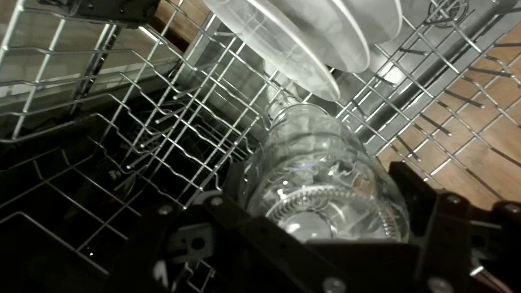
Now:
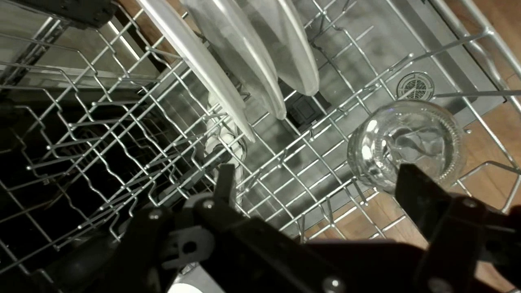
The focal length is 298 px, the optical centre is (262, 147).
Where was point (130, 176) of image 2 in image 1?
[207, 155]
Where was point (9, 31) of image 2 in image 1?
[77, 47]
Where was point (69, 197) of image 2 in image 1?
[155, 185]
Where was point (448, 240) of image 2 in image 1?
on the gripper
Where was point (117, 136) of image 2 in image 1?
[187, 122]
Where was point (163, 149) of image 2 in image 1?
[232, 125]
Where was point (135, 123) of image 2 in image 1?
[201, 106]
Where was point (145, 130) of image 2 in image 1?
[211, 110]
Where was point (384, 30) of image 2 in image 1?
out of view
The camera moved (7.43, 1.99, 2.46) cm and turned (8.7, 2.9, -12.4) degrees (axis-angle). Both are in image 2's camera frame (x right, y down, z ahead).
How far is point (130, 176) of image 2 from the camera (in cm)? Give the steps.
Match in image 1: (207, 155)
Lens distortion: small
With the camera's turn undone = (207, 155) rotated by (-8.7, -2.9, 12.4) degrees = (185, 187)
Shift in x = 185 - 130 = 55 px
Pixels from centre = 185 - 262 = -77 px
Depth = (focal length × move right - pixels from centre × move ahead) / shift = (298 × 7.43 - (-77) × 2.46) / 55 = (2214.14 - (-189.42)) / 55 = 2403.56 / 55 = 43.7 cm
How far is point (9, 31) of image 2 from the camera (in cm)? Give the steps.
Match in image 1: (77, 47)
Lens distortion: small
With the camera's turn undone = (77, 47) rotated by (-8.7, -2.9, 12.4) degrees = (86, 55)
Shift in x = 86 - 9 = 77 px
Pixels from centre = 86 - 262 = -176 px
Depth = (focal length × move right - pixels from centre × move ahead) / shift = (298 × 7.43 - (-176) × 2.46) / 77 = (2214.14 - (-432.96)) / 77 = 2647.1 / 77 = 34.4 cm
